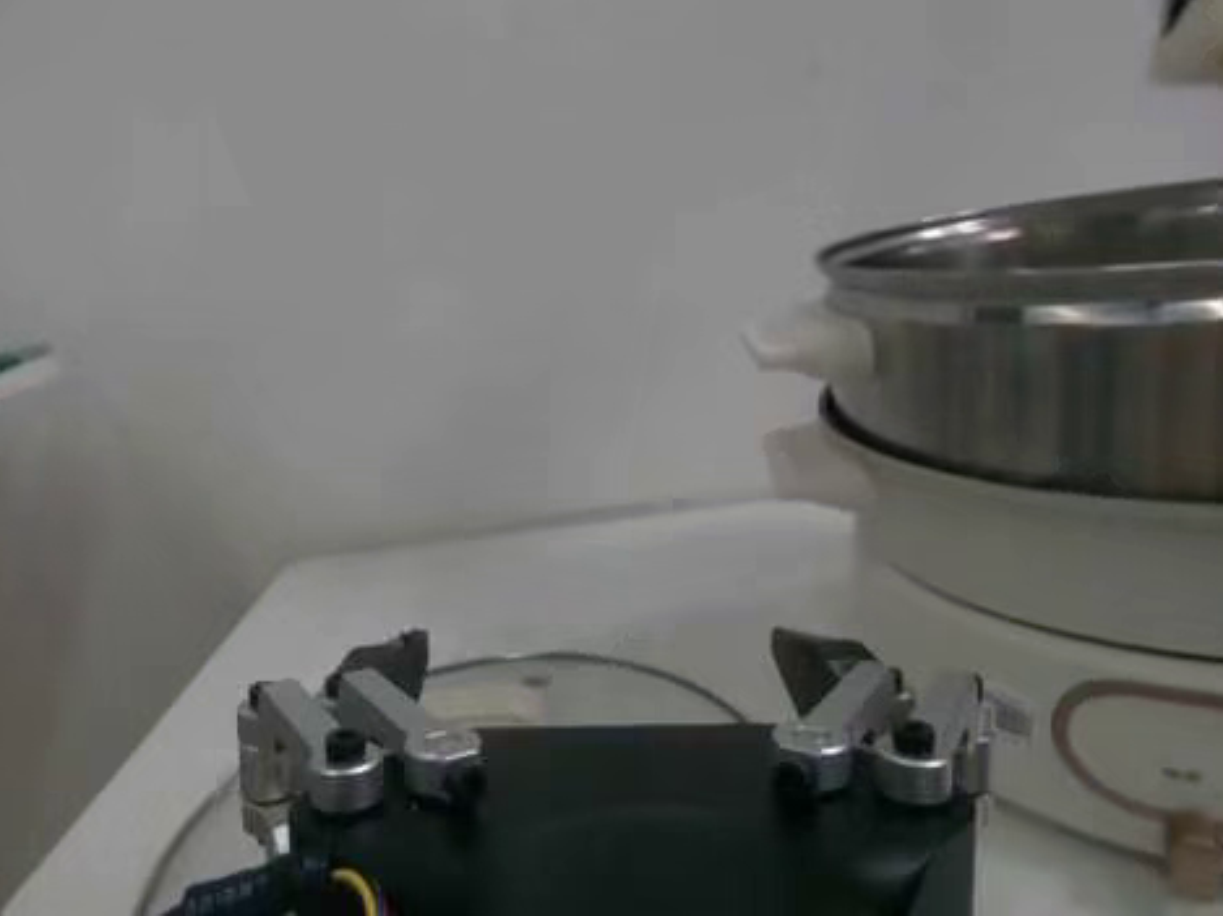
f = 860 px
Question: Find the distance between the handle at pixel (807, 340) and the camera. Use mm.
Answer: approx. 352mm

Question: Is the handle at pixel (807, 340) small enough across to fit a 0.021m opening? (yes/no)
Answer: no

